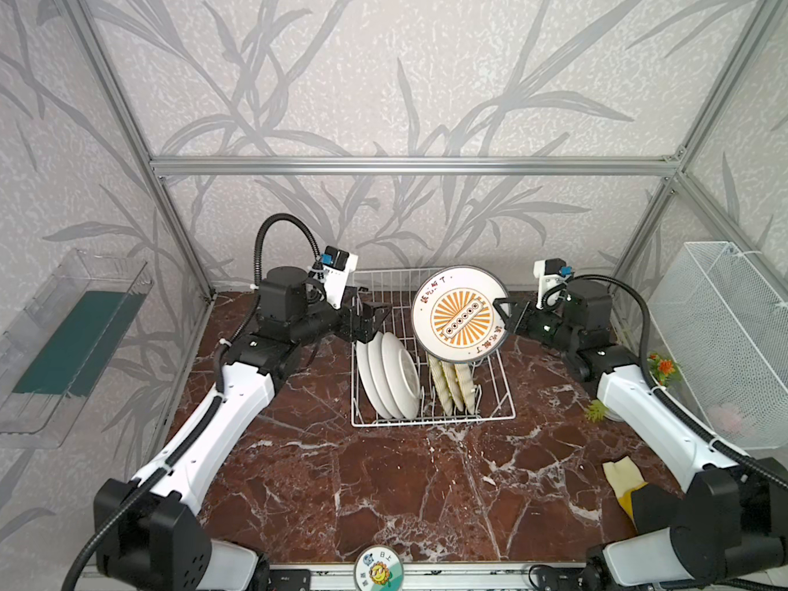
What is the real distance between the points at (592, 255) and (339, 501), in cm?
93.7
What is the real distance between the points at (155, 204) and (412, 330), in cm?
69.5
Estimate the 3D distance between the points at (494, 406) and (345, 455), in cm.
34.3
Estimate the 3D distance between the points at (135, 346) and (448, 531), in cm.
77.8
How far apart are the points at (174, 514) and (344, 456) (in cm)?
54.0
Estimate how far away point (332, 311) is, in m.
0.675
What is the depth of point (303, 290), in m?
0.600
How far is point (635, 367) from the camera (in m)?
0.595
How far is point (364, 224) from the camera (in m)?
1.116
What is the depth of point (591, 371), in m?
0.613
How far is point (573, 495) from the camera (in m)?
0.868
